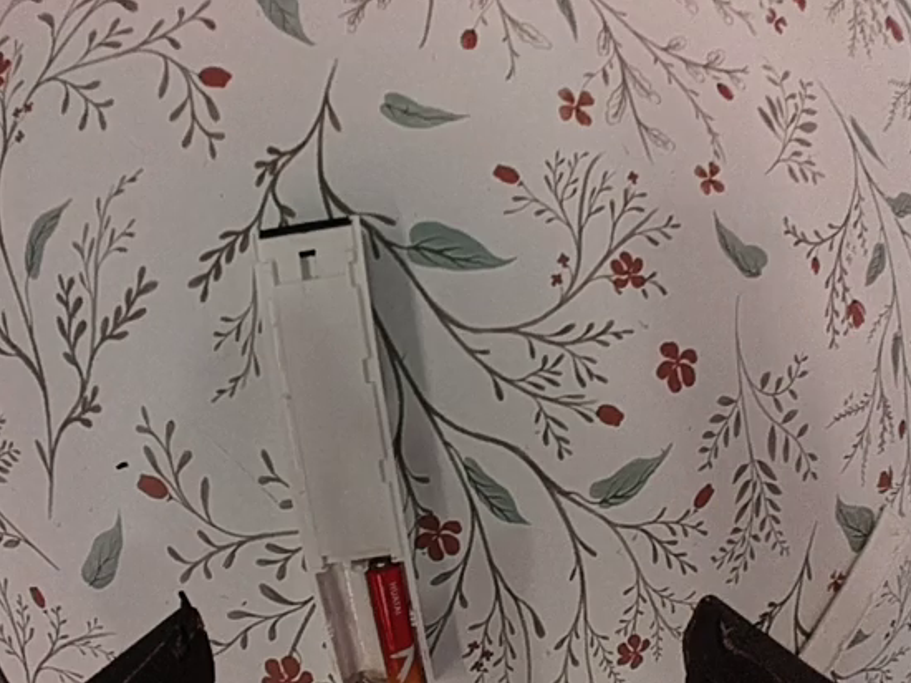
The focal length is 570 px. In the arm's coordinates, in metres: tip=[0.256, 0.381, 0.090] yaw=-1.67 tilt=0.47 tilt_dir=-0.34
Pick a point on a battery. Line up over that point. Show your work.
Battery: pixel (388, 586)
Where the gripper would land: (416, 526)
Offset right in the picture ≈ -0.010 m
Offset up in the picture ≈ -0.011 m
Picture right, in the arm's axes = (cos(yaw), sin(yaw)) = (cos(-1.67), sin(-1.67)) = (-0.099, -0.995)
Picture up, in the arm's axes = (-sin(yaw), cos(yaw)) = (0.995, -0.099)
Move = offset right * picture right + offset up * picture up = -0.010 * (-0.099, -0.995) + (-0.011) * (0.995, -0.099) = (-0.010, 0.011) m
Goal = tip + move = (0.256, 0.381) + (-0.010, 0.011) = (0.246, 0.392) m
Distance to move = sqrt((-0.010)^2 + 0.011^2) = 0.015 m
Lined up before the move (within 0.02 m)? 0.015 < 0.02, so yes
